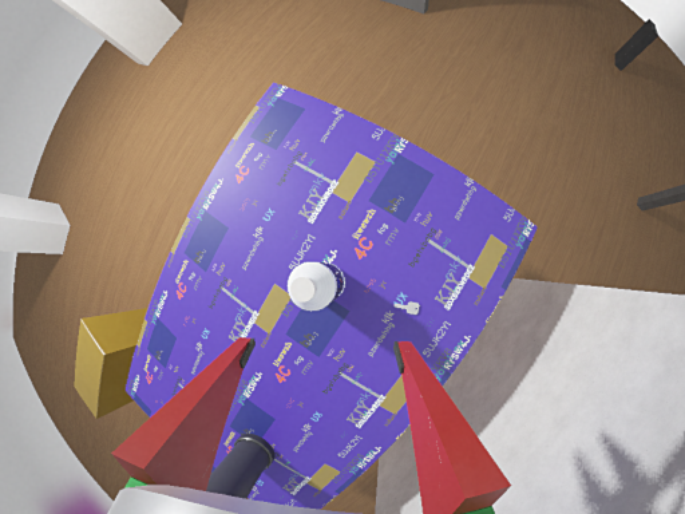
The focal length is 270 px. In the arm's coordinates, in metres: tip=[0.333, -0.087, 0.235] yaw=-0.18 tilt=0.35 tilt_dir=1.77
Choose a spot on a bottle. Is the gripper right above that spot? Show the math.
Bottle: at (320, 285)
Spot straight below the gripper: (365, 287)
Offset right in the image ~ -0.050 m
Offset up in the image ~ 0.010 m
Image right, in the arm's axes = (cos(yaw), sin(yaw)) = (cos(-0.18), sin(-0.18)) = (0.984, -0.179)
Image up, in the arm's axes = (-sin(yaw), cos(yaw)) = (0.179, 0.984)
Move = offset right * image right + offset up * image up = -0.050 * (0.984, -0.179) + 0.010 * (0.179, 0.984) = (-0.047, 0.019) m
Target = tip + move = (0.333, -0.087) + (-0.047, 0.019) = (0.286, -0.068) m
Distance to move = sqrt((-0.047)**2 + 0.019**2) = 0.051 m
Lined up (within 0.02 m)? 0.051 >= 0.02, so no
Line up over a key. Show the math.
Key: at (410, 307)
Spot straight below the gripper: (365, 287)
Offset right in the image ~ 0.073 m
Offset up in the image ~ -0.031 m
Image right, in the arm's axes = (cos(yaw), sin(yaw)) = (cos(-0.18), sin(-0.18)) = (0.984, -0.179)
Image up, in the arm's axes = (-sin(yaw), cos(yaw)) = (0.179, 0.984)
Move = offset right * image right + offset up * image up = 0.073 * (0.984, -0.179) + (-0.031) * (0.179, 0.984) = (0.066, -0.044) m
Target = tip + move = (0.333, -0.087) + (0.066, -0.044) = (0.399, -0.131) m
Distance to move = sqrt(0.066**2 + (-0.044)**2) = 0.079 m
Lined up before moving (within 0.02 m)? 0.079 >= 0.02, so no
